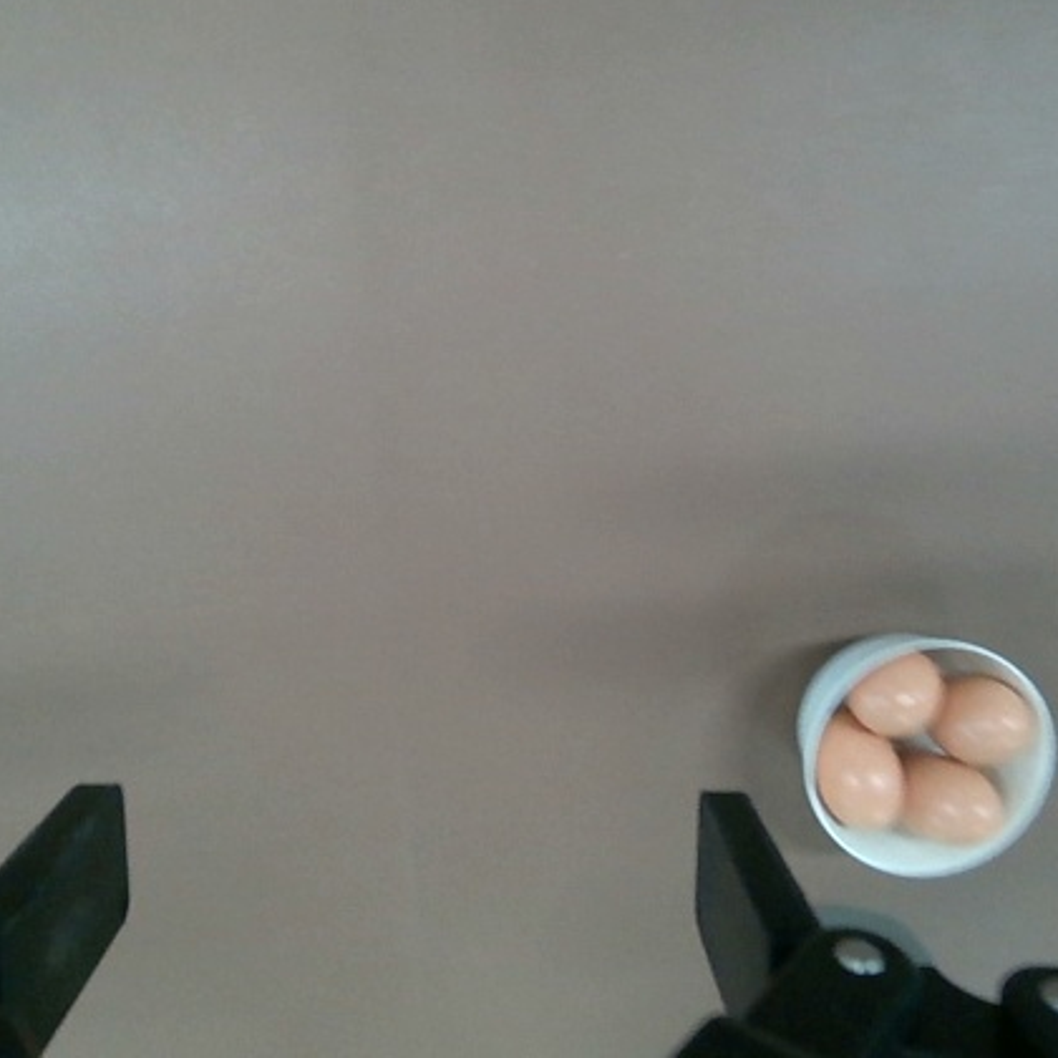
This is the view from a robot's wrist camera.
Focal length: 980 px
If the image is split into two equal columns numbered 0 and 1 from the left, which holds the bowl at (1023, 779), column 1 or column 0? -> column 1
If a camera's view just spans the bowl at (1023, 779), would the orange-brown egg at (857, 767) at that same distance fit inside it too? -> yes
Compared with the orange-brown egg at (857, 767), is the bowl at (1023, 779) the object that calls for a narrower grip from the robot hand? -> no
